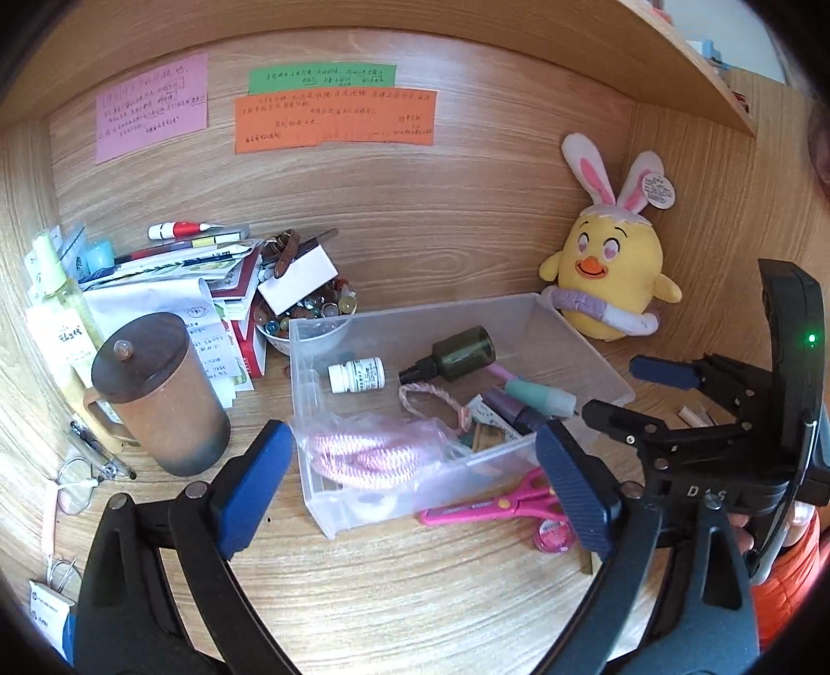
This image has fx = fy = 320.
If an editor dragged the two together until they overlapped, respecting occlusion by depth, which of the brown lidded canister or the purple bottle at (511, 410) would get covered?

the purple bottle

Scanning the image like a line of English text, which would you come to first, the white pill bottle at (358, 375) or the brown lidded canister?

the brown lidded canister

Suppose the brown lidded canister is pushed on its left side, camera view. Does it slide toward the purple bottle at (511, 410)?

yes

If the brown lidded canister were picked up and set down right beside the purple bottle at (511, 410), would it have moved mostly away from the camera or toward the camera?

away from the camera

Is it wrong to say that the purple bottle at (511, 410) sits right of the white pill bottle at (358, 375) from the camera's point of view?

no

